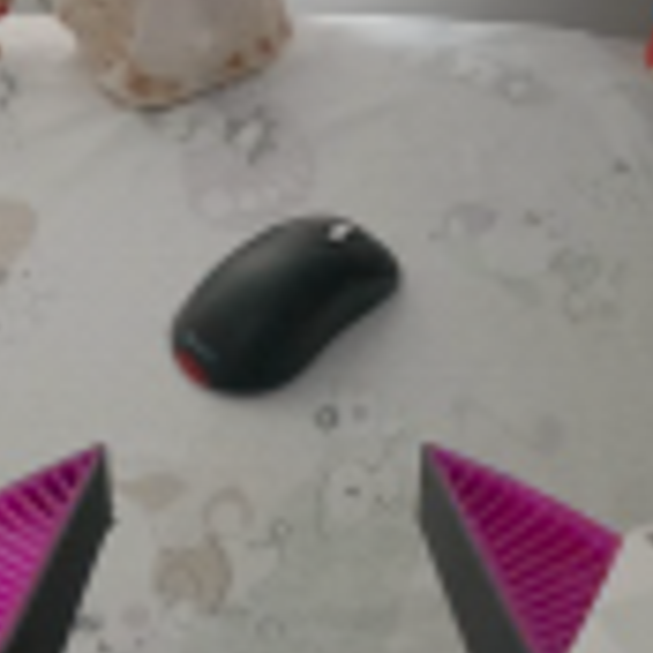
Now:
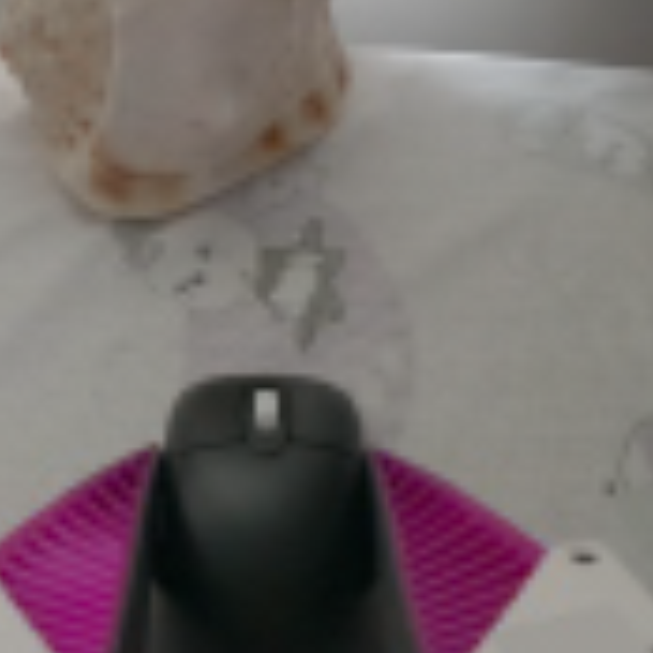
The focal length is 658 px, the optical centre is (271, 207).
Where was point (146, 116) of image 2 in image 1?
[159, 44]
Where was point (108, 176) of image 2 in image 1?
[135, 80]
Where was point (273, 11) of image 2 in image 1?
out of view
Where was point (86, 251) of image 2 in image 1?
[122, 124]
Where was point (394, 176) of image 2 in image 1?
[314, 85]
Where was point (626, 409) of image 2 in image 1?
[450, 199]
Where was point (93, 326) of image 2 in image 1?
[129, 158]
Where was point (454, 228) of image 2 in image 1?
[349, 111]
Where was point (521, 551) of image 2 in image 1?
on the gripper
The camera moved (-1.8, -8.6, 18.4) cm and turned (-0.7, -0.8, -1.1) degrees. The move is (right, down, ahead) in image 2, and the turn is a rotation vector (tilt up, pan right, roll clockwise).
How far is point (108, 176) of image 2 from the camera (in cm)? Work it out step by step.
Match in image 1: (135, 80)
Lens distortion: small
With the camera's turn undone = (135, 80) rotated by (0.7, 0.8, 1.1) degrees = (147, 70)
Parallax in y = 70 - 176 = -106 px
Pixels from centre = 70 - 207 = -137 px
Depth = (focal length * move down - pixels from centre * move ahead) / parallax = (658 * (-8.6) - (-137) * 18.4) / (-106) = (-5658.8 - (-2520.8)) / (-106) = -3138 / (-106) = 29.6 cm
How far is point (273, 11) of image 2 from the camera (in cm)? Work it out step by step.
Match in image 1: out of view, so can't triangulate
Depth by eye ~ 28.4 cm
